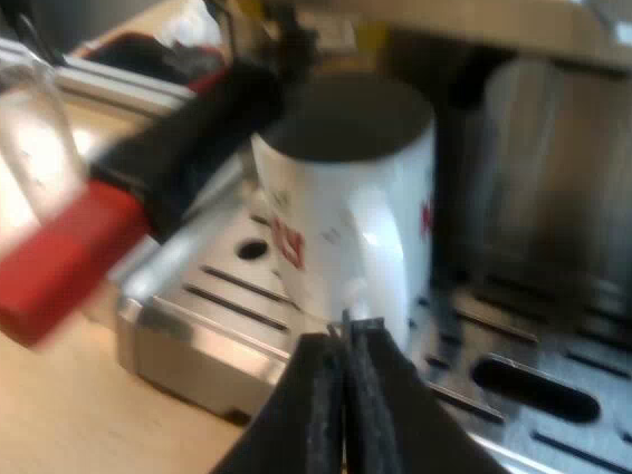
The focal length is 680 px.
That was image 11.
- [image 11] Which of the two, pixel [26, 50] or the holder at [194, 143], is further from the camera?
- pixel [26, 50]
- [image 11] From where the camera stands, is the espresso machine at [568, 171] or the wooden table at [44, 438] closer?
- the espresso machine
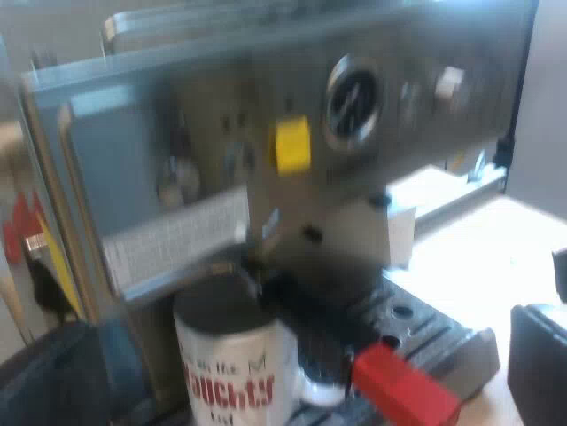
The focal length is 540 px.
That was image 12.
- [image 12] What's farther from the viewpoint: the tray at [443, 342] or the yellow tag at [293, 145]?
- the tray
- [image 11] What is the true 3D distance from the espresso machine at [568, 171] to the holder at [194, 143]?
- 17.6 centimetres
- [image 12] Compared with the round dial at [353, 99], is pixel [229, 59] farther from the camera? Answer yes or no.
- no
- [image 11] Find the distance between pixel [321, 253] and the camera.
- 29.1 centimetres
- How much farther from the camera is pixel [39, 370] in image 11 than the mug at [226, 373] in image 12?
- 7.0 centimetres
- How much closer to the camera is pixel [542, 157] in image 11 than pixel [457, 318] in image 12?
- 15.9 centimetres
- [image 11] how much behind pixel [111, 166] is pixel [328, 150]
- 6.3 centimetres
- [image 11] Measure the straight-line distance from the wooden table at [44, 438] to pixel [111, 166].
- 22.5 centimetres
